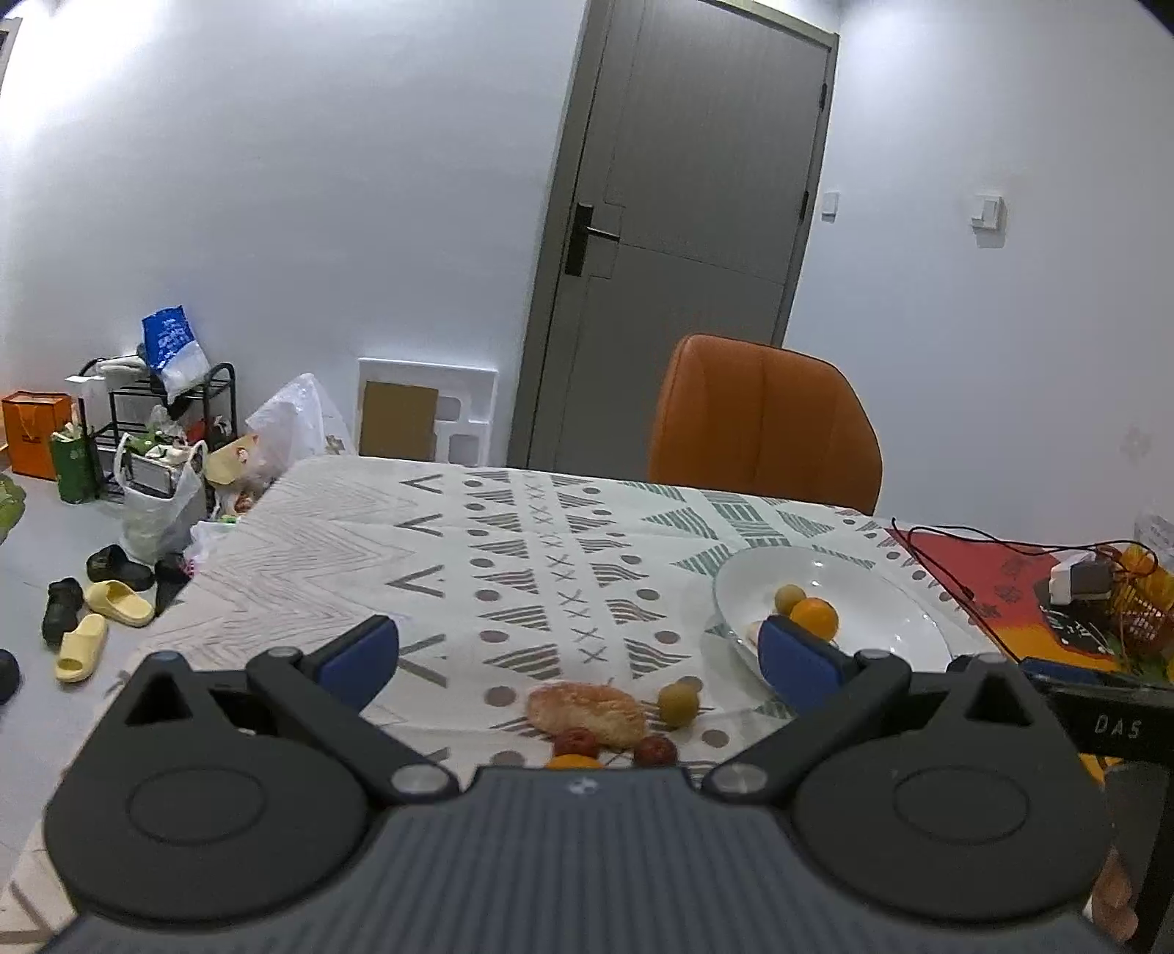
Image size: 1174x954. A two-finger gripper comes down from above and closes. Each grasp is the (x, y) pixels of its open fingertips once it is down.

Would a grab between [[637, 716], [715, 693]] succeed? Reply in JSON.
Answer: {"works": false, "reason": "blocked"}

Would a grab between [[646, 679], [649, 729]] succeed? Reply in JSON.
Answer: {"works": false, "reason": "slips"}

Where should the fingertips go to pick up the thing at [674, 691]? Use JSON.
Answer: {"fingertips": [[637, 682], [721, 727]]}

